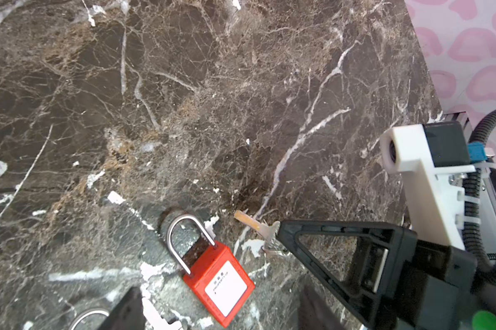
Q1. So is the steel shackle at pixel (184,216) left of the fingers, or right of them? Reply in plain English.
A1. It's left for the steel shackle at pixel (184,216).

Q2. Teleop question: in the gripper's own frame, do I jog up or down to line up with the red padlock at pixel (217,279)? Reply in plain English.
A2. Move the gripper down.

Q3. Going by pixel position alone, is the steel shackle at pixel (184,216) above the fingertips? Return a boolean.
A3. True.

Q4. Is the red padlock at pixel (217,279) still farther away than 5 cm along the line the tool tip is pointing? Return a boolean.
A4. True

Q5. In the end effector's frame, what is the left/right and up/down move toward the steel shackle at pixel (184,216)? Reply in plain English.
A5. Shift 2.4 cm left and 5.4 cm down.

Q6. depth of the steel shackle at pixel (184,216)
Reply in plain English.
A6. I'd say 21.1 cm.

